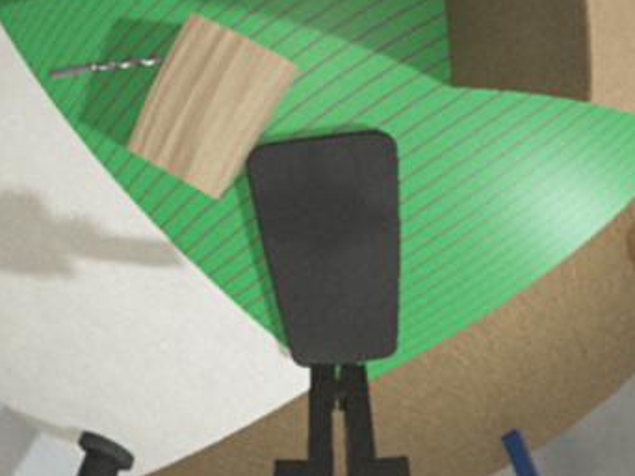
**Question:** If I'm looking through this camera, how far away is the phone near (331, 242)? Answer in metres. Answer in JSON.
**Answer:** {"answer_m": 0.163}

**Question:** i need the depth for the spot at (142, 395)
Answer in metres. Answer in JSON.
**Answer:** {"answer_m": 0.241}

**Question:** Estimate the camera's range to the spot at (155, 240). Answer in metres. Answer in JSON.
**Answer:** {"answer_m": 0.170}

